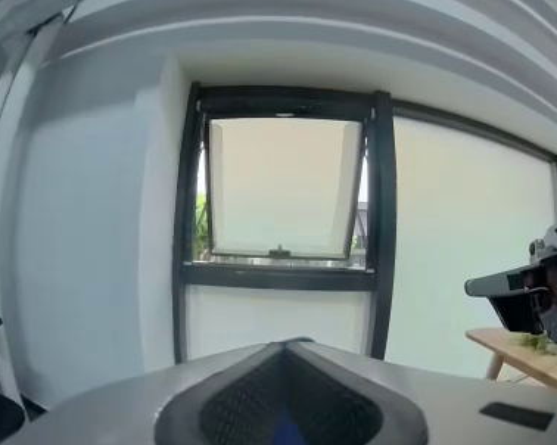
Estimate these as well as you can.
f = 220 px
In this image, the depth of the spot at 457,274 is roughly 38in.
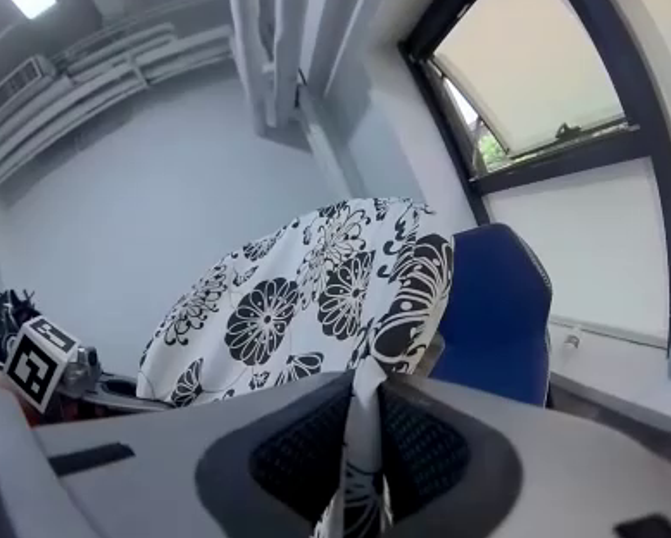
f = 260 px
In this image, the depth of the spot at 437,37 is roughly 20in.
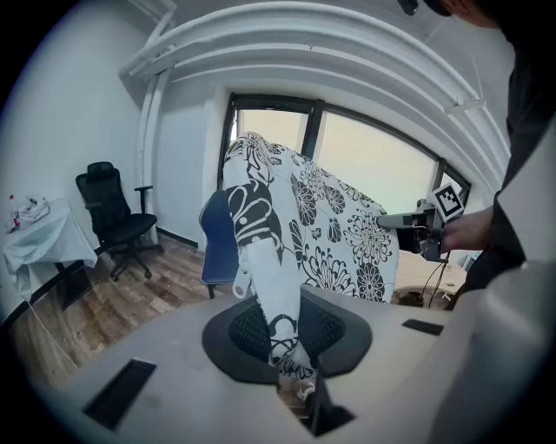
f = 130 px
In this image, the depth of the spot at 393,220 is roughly 9in.
